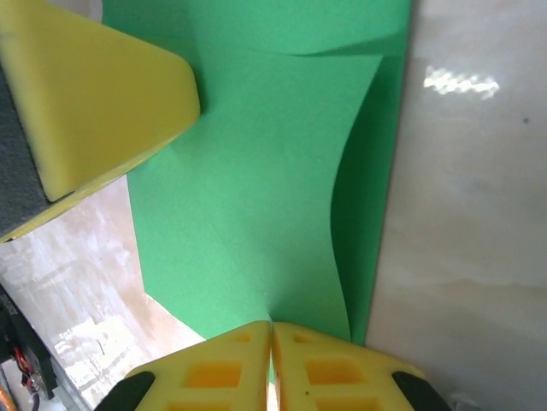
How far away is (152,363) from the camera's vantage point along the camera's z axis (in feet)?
0.221

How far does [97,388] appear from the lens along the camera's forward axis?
23.4 cm

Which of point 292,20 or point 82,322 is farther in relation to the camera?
point 82,322

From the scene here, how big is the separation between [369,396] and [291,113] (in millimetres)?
54

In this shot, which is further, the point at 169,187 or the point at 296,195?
the point at 169,187

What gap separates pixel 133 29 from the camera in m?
0.093

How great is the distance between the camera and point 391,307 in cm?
6.6

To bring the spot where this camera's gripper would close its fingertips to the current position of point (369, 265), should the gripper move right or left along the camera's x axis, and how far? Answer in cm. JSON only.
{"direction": "right", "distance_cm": 1.8}

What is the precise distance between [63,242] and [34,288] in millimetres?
128

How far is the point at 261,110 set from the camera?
73mm

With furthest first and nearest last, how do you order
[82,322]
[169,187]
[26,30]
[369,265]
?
[82,322]
[169,187]
[369,265]
[26,30]

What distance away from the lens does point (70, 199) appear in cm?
5.8

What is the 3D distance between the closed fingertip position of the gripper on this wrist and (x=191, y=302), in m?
0.036

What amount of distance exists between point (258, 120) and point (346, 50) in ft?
0.081

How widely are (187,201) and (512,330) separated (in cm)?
8.2

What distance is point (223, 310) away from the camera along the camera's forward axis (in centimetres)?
10.4

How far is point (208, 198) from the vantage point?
93 mm

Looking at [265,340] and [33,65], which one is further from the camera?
[265,340]

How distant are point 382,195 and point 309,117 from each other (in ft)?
0.067

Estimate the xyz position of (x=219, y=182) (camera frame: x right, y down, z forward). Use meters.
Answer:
(-0.014, -0.007, 0.088)

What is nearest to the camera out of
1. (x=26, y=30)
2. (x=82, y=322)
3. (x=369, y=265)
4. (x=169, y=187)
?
(x=26, y=30)

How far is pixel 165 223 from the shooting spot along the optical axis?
0.363ft

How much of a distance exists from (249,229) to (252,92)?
0.033 m

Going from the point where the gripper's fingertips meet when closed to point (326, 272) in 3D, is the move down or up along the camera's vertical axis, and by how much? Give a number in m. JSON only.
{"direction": "up", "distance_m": 0.021}

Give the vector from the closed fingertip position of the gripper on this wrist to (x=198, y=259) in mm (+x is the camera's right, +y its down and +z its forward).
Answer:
(-24, -20, 11)

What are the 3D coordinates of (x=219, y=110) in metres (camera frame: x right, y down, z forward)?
(-0.013, -0.024, 0.081)

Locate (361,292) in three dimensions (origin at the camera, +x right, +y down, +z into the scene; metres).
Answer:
(0.018, 0.017, 0.070)
